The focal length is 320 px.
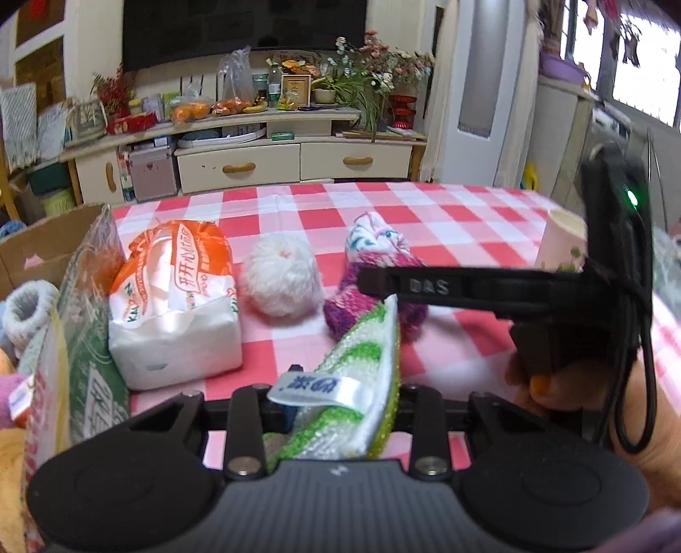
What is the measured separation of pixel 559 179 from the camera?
1.42 metres

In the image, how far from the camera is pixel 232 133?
1.17m

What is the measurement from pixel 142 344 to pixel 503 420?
0.18 m

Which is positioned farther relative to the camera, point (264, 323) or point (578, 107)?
point (578, 107)

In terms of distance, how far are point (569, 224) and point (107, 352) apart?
0.46 meters

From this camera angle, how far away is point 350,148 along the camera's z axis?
1271mm

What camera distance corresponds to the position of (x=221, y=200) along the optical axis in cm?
42.7

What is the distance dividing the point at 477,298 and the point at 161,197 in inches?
55.32

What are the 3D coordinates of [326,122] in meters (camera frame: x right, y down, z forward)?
(-0.051, -0.755, 1.215)

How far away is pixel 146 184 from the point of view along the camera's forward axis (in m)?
1.12

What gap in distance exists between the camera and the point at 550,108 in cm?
129.2

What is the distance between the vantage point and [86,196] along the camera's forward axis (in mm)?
1072

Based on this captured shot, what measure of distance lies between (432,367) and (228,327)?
0.478 ft

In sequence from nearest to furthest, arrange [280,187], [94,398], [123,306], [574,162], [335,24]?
[94,398]
[123,306]
[280,187]
[335,24]
[574,162]

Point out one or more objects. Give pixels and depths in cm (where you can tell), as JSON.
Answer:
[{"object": "white fluffy ball", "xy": [281, 276], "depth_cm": 22.5}, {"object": "cardboard box", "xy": [47, 246]}, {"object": "pale cup", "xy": [562, 242], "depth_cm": 27.3}]

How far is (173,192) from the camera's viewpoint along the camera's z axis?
1.18 meters

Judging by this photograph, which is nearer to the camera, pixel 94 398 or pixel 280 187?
pixel 94 398

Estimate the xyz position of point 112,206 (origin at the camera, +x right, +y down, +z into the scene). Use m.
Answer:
(-1.034, -0.423, 1.142)
